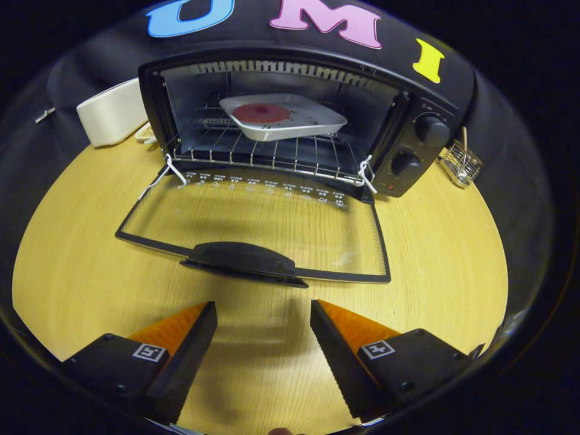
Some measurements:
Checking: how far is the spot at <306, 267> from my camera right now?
Roughly 7.4 inches.
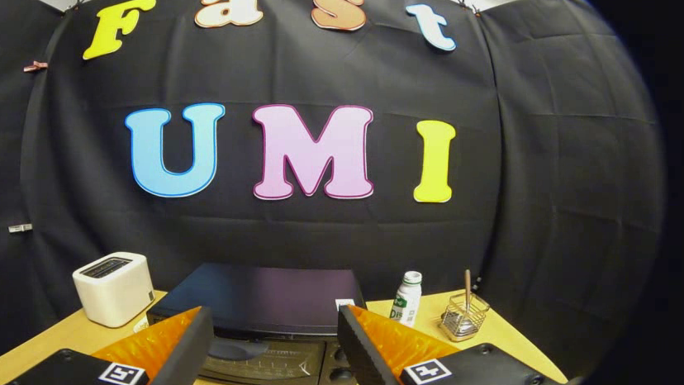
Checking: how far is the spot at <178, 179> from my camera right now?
Roughly 26.9 inches.
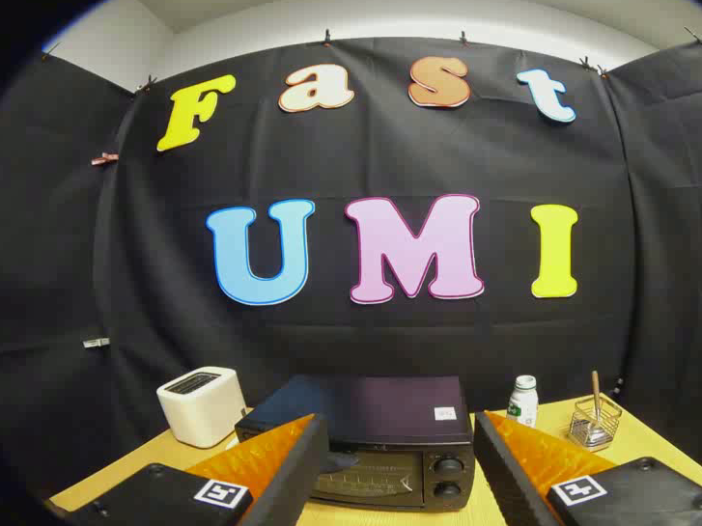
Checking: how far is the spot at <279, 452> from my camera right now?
Roughly 3.8 inches.
